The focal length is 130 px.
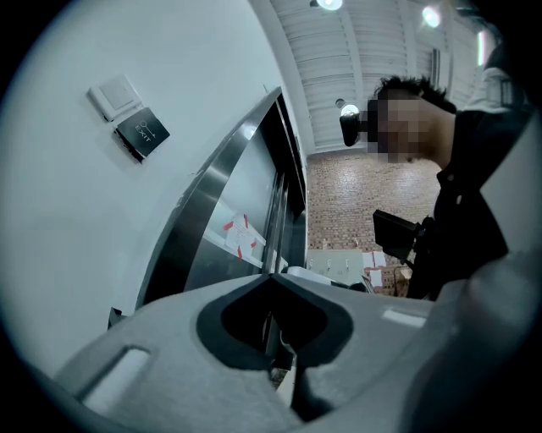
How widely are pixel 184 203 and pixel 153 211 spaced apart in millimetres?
67

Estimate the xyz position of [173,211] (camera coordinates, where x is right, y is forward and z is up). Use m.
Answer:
(-0.217, 0.241, 0.007)

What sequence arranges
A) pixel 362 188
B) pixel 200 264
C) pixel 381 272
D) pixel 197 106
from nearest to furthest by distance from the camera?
pixel 197 106 < pixel 200 264 < pixel 381 272 < pixel 362 188

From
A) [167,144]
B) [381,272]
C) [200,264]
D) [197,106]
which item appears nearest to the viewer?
[167,144]

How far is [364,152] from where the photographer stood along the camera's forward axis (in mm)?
3577

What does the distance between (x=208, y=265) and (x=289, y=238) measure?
5.244ft

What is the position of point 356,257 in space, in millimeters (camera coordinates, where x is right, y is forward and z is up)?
(1383, 1825, -699)

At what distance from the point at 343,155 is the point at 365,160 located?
75.3cm

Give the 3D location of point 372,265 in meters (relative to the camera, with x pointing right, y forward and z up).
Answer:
(1.861, 1.926, -0.948)

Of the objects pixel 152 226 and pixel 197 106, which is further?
pixel 197 106

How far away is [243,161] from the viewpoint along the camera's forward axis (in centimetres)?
88.8

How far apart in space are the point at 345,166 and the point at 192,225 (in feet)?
14.213

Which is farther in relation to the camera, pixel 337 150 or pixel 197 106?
pixel 337 150

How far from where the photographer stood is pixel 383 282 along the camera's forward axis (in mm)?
1704

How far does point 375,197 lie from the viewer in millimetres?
2632

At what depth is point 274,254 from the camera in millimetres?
1302

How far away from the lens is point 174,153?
0.248 m

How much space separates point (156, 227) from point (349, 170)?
4.262 meters

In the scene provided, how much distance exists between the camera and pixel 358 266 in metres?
1.737

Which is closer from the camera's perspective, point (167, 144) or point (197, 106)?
point (167, 144)

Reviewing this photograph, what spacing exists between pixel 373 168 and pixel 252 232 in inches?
161.92

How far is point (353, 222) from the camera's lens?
8.262 feet

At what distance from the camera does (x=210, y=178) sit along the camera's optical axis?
30.7 cm
